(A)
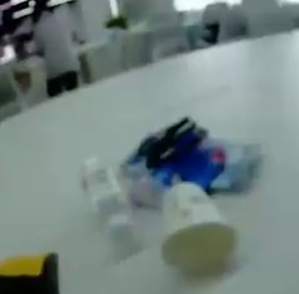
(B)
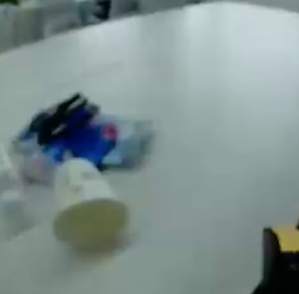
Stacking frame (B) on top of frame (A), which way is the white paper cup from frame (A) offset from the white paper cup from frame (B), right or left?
Right.

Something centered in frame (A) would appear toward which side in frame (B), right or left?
Left.

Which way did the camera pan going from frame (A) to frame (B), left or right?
Right.

